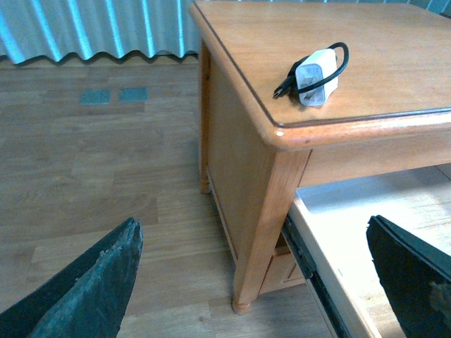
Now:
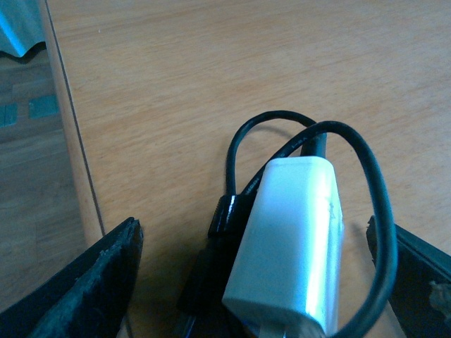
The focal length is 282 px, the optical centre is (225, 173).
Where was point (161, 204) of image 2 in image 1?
[267, 74]
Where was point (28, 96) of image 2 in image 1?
[119, 86]
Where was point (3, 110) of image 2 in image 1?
[100, 93]
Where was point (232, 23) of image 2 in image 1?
[300, 29]
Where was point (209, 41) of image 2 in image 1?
[287, 34]
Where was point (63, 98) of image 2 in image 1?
[216, 44]
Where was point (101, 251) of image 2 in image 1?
on the gripper
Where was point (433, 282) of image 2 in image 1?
on the gripper
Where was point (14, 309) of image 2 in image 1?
on the gripper
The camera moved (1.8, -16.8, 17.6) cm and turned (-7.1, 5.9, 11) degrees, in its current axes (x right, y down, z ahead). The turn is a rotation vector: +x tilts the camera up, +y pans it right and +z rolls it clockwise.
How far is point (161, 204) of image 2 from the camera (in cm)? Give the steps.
Match in image 1: (267, 74)
Lens distortion: small
Without the rotation = (267, 74) rotated by (7.1, -5.9, -11) degrees = (215, 30)
Parallax in y = 30 - 204 = -174 px
Pixels from centre = 30 - 173 = -143 px
Depth = (focal length * move down - pixels from centre * move ahead) / parallax = (282 * (-16.8) - (-143) * 17.6) / (-174) = (-4737.6 - (-2516.8)) / (-174) = -2220.8 / (-174) = 12.8 cm
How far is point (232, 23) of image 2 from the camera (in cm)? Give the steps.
Match in image 1: (300, 29)
Lens distortion: small
Without the rotation = (300, 29) rotated by (7.1, -5.9, -11) degrees = (241, -25)
Parallax in y = -25 - 23 = -48 px
Pixels from centre = -25 - 173 = -198 px
Depth = (focal length * move down - pixels from centre * move ahead) / parallax = (282 * (-16.8) - (-198) * 17.6) / (-48) = (-4737.6 - (-3484.8)) / (-48) = -1252.8 / (-48) = 26.1 cm
